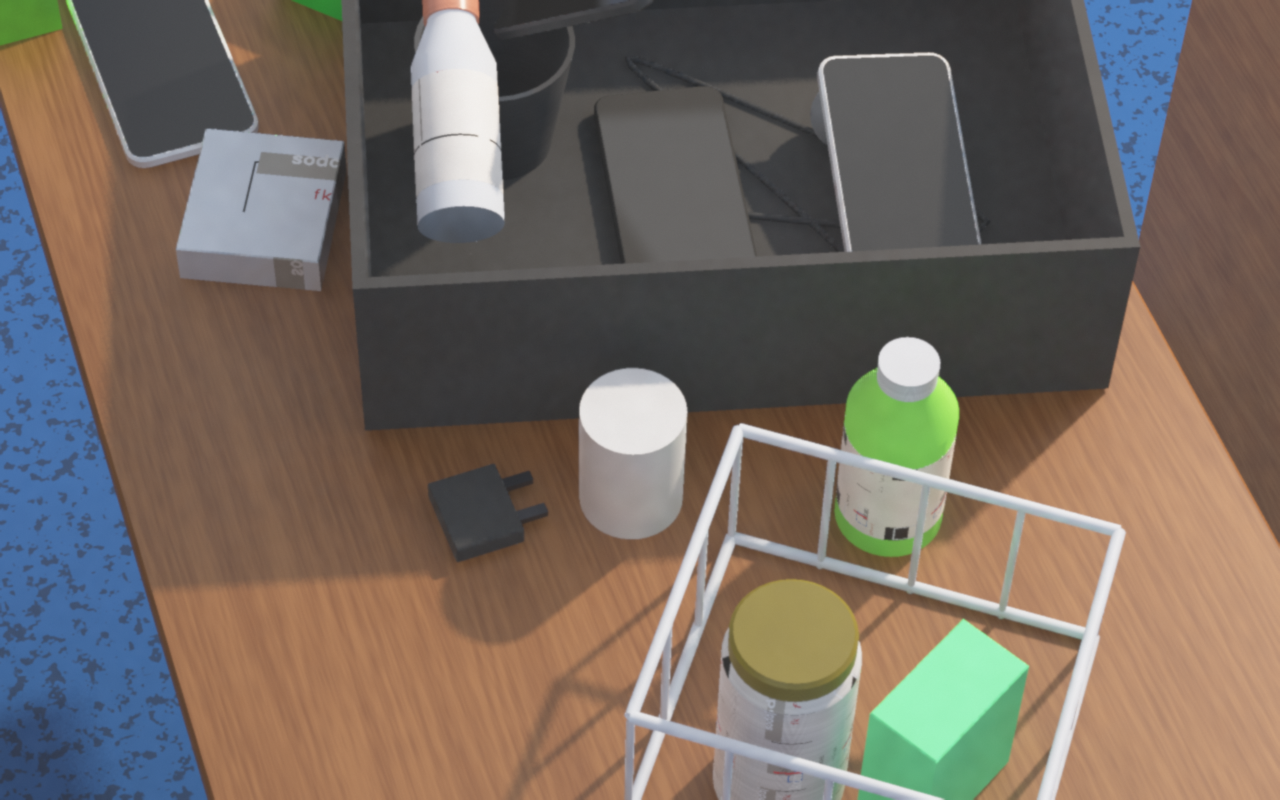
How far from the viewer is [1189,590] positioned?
165.2 cm

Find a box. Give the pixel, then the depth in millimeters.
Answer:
(262, 210), 1760 millimeters

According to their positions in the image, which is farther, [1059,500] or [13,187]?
[13,187]

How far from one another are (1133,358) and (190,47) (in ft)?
1.87

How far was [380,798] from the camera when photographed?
61.84 inches

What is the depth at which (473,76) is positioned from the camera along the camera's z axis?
5.541 feet

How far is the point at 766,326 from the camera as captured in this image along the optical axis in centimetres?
165.8

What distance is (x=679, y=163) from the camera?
5.897 ft

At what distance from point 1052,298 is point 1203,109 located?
2.663 feet

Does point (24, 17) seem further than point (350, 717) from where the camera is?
Yes

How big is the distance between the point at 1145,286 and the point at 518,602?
3.659 feet

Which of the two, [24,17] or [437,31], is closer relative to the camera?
[437,31]

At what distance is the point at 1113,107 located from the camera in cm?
284.1

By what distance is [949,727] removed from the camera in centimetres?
149.5

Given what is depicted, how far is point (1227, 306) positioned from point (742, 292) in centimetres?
93.4

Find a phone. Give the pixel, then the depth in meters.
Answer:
(896, 152), 1.769 meters

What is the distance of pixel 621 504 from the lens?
1.64 meters

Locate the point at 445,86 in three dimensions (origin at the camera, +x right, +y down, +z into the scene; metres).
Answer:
(-0.102, -0.165, 1.684)

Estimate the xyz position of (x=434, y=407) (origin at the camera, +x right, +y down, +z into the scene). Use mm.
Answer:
(-108, 4, 1690)
